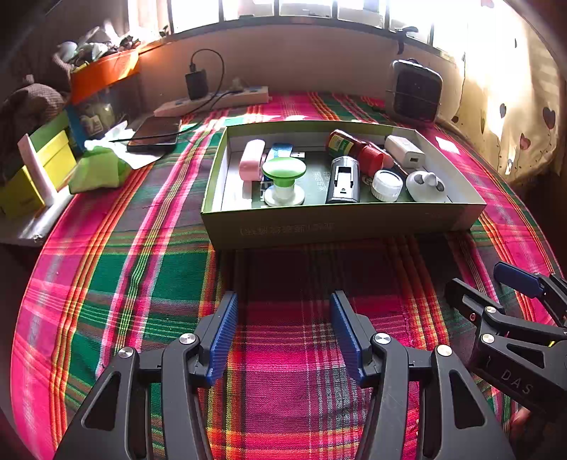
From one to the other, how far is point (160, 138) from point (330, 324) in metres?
0.31

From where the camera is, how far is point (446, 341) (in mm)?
102

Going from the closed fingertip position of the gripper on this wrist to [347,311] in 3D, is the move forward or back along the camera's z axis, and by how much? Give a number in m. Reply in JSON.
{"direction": "back", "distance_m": 0.037}

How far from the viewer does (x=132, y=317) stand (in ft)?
0.38

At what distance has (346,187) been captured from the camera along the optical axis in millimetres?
160

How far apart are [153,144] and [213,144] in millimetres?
88

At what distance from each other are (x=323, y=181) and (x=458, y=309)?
160mm

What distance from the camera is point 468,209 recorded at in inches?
5.45

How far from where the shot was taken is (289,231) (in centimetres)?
13.9

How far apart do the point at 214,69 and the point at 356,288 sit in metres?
0.59

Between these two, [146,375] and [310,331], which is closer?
[146,375]

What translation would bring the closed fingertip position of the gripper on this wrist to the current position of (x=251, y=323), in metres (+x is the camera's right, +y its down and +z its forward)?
(-0.018, 0.013, -0.012)

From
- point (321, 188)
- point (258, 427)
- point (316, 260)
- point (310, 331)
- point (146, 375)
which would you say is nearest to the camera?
point (146, 375)

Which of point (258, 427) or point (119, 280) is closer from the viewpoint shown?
point (258, 427)

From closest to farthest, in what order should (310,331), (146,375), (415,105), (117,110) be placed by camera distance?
1. (146,375)
2. (310,331)
3. (415,105)
4. (117,110)

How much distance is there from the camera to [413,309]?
11.9 centimetres

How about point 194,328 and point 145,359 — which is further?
point 194,328

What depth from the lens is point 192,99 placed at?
377 millimetres

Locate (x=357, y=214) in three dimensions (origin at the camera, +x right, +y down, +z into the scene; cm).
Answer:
(4.7, -1.6, 13.3)

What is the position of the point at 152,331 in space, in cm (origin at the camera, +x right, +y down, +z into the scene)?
(-8.3, 5.8, 11.2)

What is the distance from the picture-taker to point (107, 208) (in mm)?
190

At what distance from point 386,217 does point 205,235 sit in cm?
13.3

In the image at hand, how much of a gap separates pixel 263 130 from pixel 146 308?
0.21 metres

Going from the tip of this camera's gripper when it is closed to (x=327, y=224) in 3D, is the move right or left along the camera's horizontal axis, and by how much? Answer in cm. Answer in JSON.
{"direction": "right", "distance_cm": 2.9}

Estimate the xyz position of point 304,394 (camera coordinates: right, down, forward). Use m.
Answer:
(0.011, 0.080, 0.092)

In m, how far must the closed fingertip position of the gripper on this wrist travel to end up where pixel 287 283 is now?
0.009

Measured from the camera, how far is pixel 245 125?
216mm
